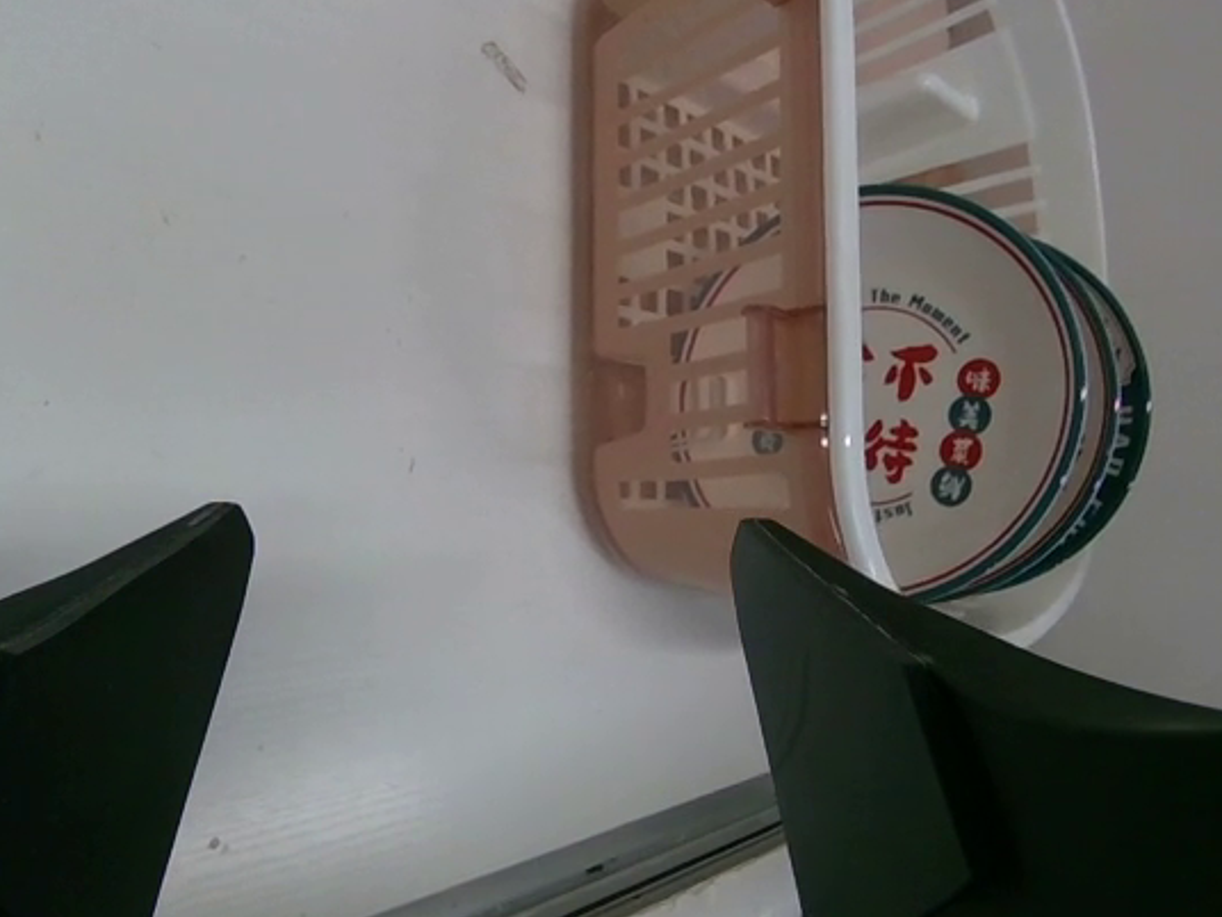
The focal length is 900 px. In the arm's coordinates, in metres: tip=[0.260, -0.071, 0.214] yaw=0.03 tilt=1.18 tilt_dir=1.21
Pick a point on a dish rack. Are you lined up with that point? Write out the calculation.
Dish rack: pixel (808, 37)
Where the gripper would land if it went straight down: (94, 539)
Gap right in the image ≈ 0.196 m
Gap up in the image ≈ 0.192 m
Image right, in the arm's axes = (cos(yaw), sin(yaw)) = (cos(0.03), sin(0.03)) = (1.000, 0.030)
Image up, in the arm's axes = (-sin(yaw), cos(yaw)) = (-0.030, 1.000)
Move = gap right × image right + gap up × image up = 0.196 × (1.000, 0.030) + 0.192 × (-0.030, 1.000) = (0.190, 0.198) m
Target = tip + move = (0.260, -0.071) + (0.190, 0.198) = (0.450, 0.127) m
Distance to move = √(0.190² + 0.198²) = 0.274 m
Lined up (within 0.02 m)? 0.274 ≥ 0.02, so no
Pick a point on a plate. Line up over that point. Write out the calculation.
Plate: pixel (974, 350)
Where the gripper would land if it went straight down: (94, 539)
Gap right in the image ≈ 0.312 m
Gap up in the image ≈ 0.087 m
Image right, in the arm's axes = (cos(yaw), sin(yaw)) = (cos(0.03), sin(0.03)) = (1.000, 0.030)
Image up, in the arm's axes = (-sin(yaw), cos(yaw)) = (-0.030, 1.000)
Move = gap right × image right + gap up × image up = 0.312 × (1.000, 0.030) + 0.087 × (-0.030, 1.000) = (0.309, 0.096) m
Target = tip + move = (0.260, -0.071) + (0.309, 0.096) = (0.569, 0.025) m
Distance to move = √(0.309² + 0.096²) = 0.324 m
Lined up before the move (within 0.02 m)? 0.324 ≥ 0.02, so no
